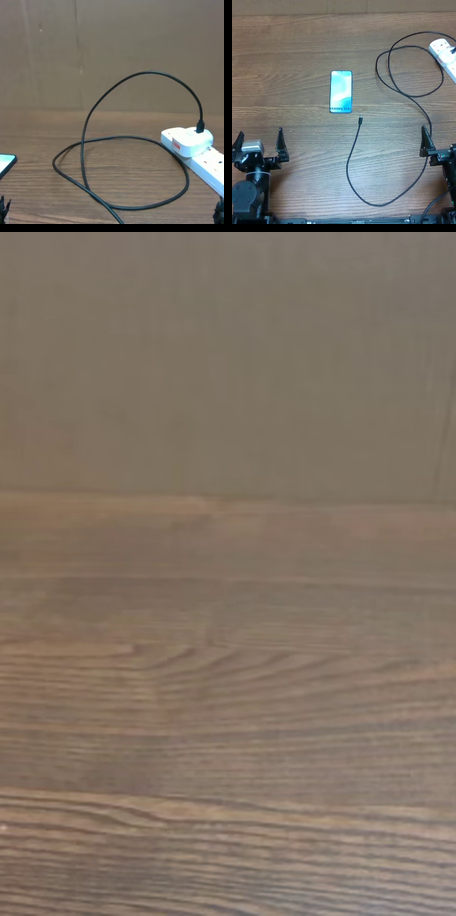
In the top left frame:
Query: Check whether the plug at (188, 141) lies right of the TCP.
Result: yes
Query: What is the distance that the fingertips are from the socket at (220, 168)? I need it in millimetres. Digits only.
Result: 312
